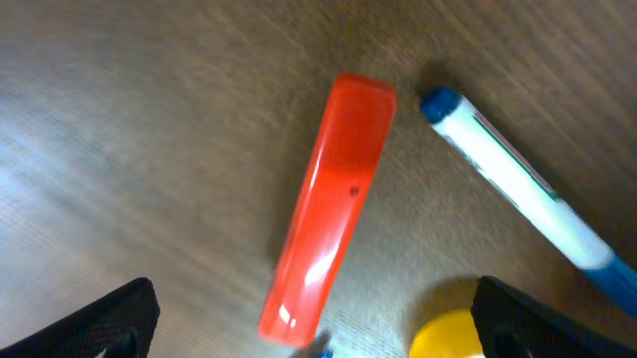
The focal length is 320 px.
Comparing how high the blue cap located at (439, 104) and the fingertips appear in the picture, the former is higher.
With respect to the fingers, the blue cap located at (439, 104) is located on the right.
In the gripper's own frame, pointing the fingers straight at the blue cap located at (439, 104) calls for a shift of 46 mm to the right and 44 mm up.
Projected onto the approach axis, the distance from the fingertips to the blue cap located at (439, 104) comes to 51 mm.
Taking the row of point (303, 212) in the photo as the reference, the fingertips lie below it.
